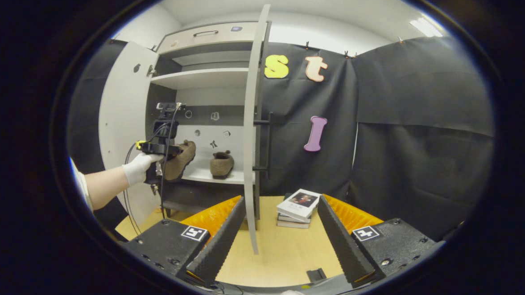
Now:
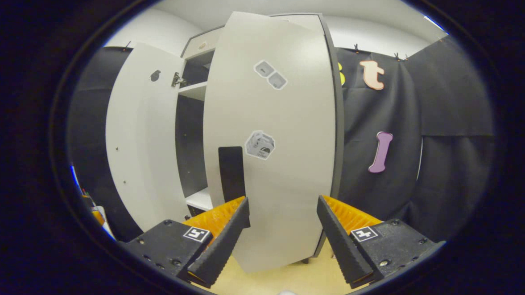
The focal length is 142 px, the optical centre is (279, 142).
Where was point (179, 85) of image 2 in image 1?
[152, 75]
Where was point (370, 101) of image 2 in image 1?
[309, 91]
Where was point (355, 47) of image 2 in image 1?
[306, 44]
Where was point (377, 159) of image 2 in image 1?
[312, 140]
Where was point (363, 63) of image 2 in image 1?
[309, 58]
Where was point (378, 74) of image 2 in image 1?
[321, 68]
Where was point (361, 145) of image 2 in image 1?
[296, 127]
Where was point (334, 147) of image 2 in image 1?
[254, 119]
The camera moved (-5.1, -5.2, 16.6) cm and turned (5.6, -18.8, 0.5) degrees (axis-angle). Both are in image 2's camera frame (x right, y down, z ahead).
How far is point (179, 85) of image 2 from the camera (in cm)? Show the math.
Same point in image 1: (152, 75)
Lens distortion: too large to triangulate
Depth ≈ 36.7 cm
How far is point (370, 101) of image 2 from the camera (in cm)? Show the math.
Same point in image 1: (309, 91)
Lens distortion: too large to triangulate
Depth ≈ 74.2 cm
